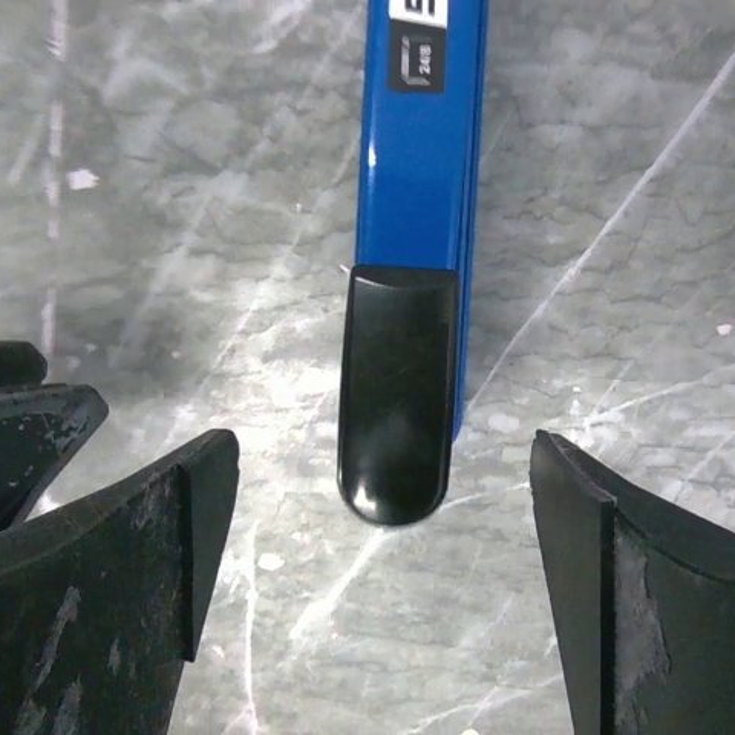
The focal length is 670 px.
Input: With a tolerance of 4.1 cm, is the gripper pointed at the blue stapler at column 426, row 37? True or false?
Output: false
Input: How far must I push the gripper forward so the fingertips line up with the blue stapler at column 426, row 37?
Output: 7.0 cm along the approach axis.
